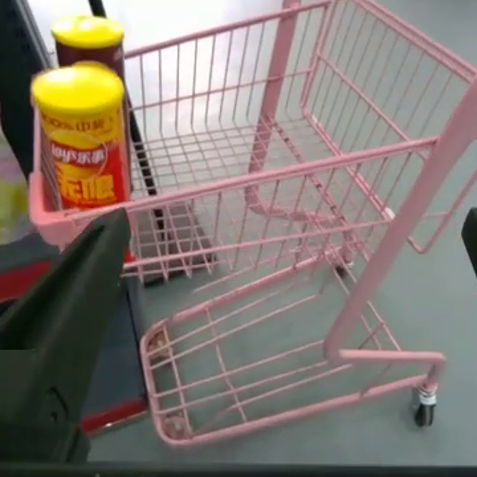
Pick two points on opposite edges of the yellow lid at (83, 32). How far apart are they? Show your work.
Physical span: about 6.6 cm
Edge pixels: (52, 32), (123, 32)
Span in the image = 123 - 52 = 71 px
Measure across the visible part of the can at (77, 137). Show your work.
Physical span: about 6.0 cm
Edge pixels: (50, 145), (123, 126)
Span in the image = sqrt((123 - 50)^2 + (145 - 126)^2) = 75 px
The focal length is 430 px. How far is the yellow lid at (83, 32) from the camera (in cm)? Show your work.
Depth = focal length * physical span / span in the image = 430 * 6.6 / 71 = 40.0 cm
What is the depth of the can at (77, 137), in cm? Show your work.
Depth = focal length * physical span / span in the image = 430 * 6.0 / 75 = 34.4 cm
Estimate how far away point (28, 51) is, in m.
0.69
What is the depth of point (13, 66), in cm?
69.8
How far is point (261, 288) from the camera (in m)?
1.15
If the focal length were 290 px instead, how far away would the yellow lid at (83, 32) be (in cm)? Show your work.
Depth = focal length * physical span / span in the image = 290 * 6.6 / 71 = 27.0 cm
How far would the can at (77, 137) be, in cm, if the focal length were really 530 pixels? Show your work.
Depth = focal length * physical span / span in the image = 530 * 6.0 / 75 = 42.4 cm
